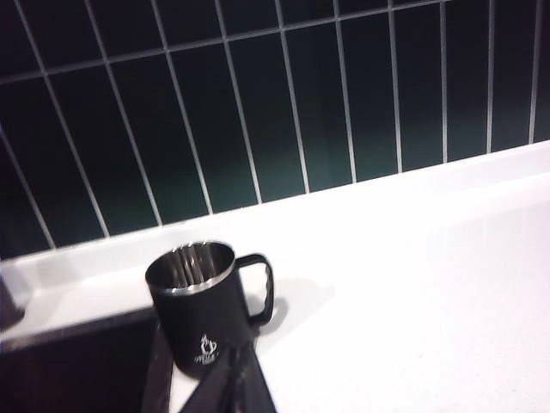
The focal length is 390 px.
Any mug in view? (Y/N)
Y
